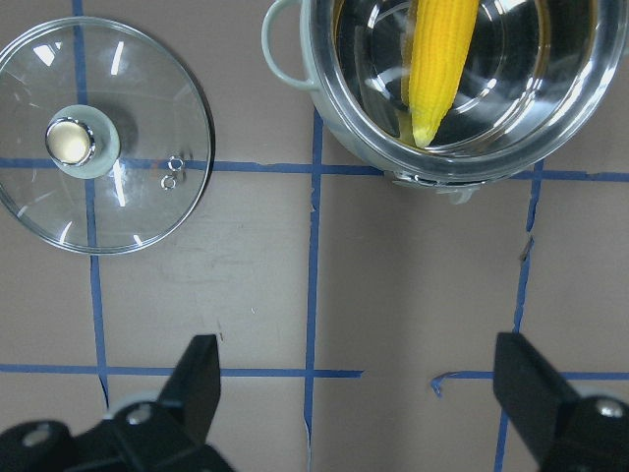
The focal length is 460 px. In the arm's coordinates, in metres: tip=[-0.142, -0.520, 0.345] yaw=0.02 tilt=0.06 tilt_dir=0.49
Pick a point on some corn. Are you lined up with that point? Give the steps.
Corn: at (444, 22)
Going straight down, the gripper lands at: (324, 213)
Error right in the picture ≈ 0.096 m
Error up in the picture ≈ 0.167 m
Picture right, in the arm's axes = (cos(yaw), sin(yaw)) = (cos(0.02), sin(0.02)) = (1.000, 0.020)
Picture up, in the arm's axes = (-sin(yaw), cos(yaw)) = (-0.020, 1.000)
Move = error right · picture right + error up · picture up = 0.096 · (1.000, 0.020) + 0.167 · (-0.020, 1.000) = (0.093, 0.169) m
Target = tip + move = (-0.142, -0.520) + (0.093, 0.169) = (-0.049, -0.351) m
Distance to move = √(0.093² + 0.169²) = 0.193 m
Lined up (within 0.02 m)? 0.193 ≥ 0.02, so no
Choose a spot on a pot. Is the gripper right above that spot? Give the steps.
Pot: at (544, 56)
Going straight down, the gripper lands at: (324, 213)
Error right in the picture ≈ 0.192 m
Error up in the picture ≈ 0.144 m
Picture right, in the arm's axes = (cos(yaw), sin(yaw)) = (cos(0.02), sin(0.02)) = (1.000, 0.020)
Picture up, in the arm's axes = (-sin(yaw), cos(yaw)) = (-0.020, 1.000)
Move = error right · picture right + error up · picture up = 0.192 · (1.000, 0.020) + 0.144 · (-0.020, 1.000) = (0.189, 0.148) m
Target = tip + move = (-0.142, -0.520) + (0.189, 0.148) = (0.047, -0.372) m
Distance to move = √(0.189² + 0.148²) = 0.240 m
Lined up (within 0.02 m)? 0.240 ≥ 0.02, so no
